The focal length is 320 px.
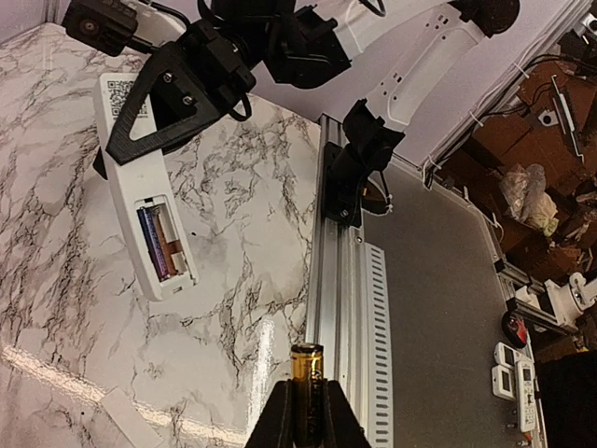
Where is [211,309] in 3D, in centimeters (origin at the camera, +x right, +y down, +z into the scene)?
(-9.6, 8.1, 30.9)

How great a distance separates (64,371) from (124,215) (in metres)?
0.17

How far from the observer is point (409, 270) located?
0.50 m

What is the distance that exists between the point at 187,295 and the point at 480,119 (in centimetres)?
68.4

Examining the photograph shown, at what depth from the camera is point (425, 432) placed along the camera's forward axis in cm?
32.9

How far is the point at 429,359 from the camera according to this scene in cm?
40.3

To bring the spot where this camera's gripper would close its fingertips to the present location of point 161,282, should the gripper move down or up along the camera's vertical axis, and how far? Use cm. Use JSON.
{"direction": "up", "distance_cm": 2.2}

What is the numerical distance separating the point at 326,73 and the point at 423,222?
421mm

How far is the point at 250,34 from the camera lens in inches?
9.49

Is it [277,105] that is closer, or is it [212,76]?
[212,76]

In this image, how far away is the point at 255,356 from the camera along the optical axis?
0.30 metres

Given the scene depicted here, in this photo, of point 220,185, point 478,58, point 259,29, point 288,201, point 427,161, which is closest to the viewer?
point 259,29

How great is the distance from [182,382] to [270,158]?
0.36m

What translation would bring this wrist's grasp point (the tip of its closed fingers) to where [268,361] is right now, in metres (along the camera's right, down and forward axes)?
(-0.038, 0.081, 0.211)

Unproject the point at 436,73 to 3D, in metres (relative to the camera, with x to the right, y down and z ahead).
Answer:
(0.172, -0.205, 0.352)

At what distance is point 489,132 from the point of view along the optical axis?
71.52 inches

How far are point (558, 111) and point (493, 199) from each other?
1.36 m

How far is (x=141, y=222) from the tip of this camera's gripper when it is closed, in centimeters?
13.6

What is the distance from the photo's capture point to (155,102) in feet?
0.62

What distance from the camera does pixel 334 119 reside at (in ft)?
2.27

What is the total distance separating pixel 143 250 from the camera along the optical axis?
167mm

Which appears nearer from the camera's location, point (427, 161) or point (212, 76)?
point (212, 76)

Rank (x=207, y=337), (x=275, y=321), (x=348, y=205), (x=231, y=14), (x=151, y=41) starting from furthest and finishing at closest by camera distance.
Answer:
(x=348, y=205)
(x=275, y=321)
(x=207, y=337)
(x=231, y=14)
(x=151, y=41)

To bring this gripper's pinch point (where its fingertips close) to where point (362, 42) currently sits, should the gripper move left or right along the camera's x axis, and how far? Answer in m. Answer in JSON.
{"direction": "right", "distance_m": 0.058}

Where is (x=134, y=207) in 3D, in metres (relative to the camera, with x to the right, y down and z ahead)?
(-0.099, -0.013, 0.166)

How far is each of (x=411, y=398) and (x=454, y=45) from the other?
1.478 ft

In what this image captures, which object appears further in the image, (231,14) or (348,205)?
(348,205)
